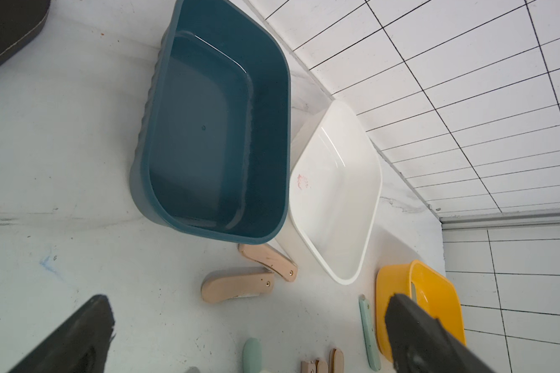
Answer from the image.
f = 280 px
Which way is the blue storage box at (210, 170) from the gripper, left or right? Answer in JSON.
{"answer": "left"}
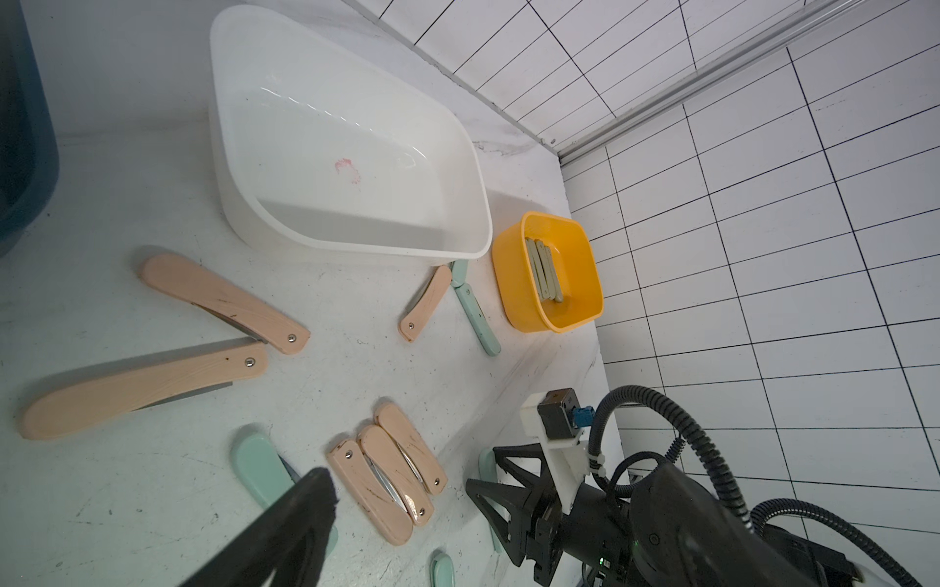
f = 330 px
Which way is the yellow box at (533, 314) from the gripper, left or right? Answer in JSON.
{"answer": "right"}
